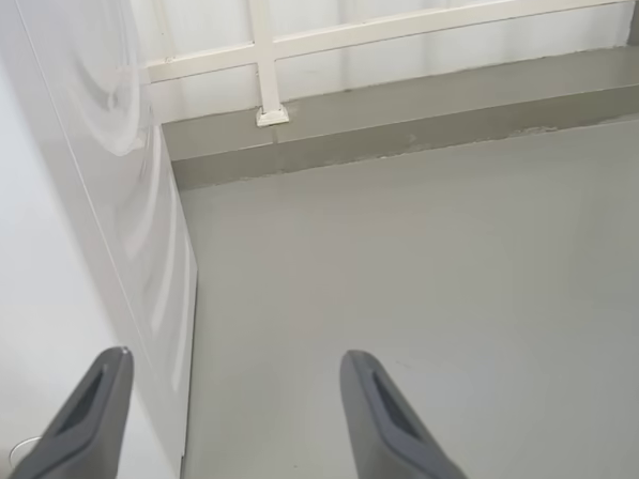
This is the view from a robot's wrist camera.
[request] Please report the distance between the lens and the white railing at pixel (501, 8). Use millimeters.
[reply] The depth is 1096 mm.
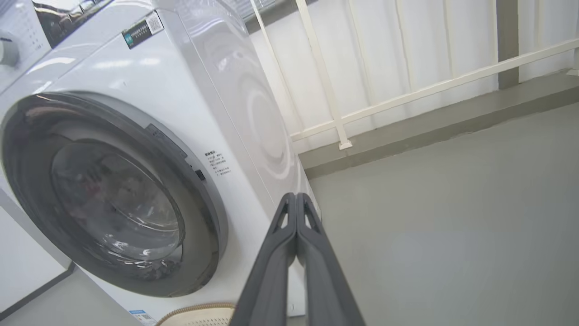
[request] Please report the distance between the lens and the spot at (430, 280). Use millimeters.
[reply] The depth is 510 mm.
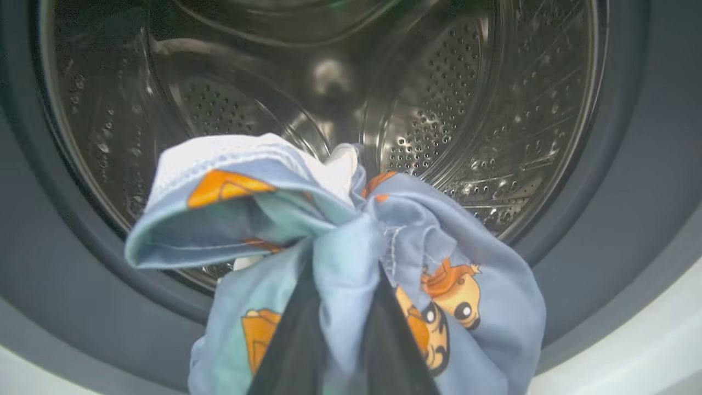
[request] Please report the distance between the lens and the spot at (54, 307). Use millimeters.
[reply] The depth is 116 mm.
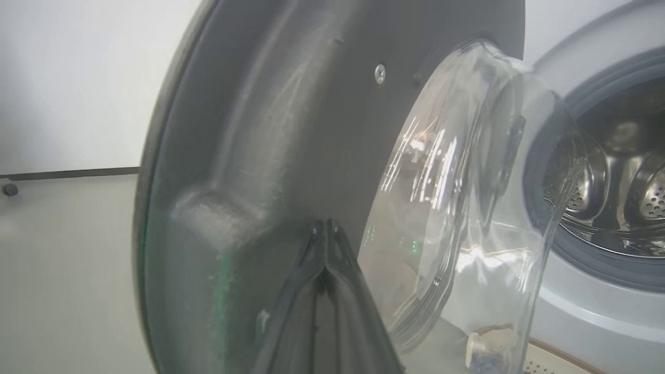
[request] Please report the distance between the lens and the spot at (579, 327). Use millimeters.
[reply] The depth is 399 mm.
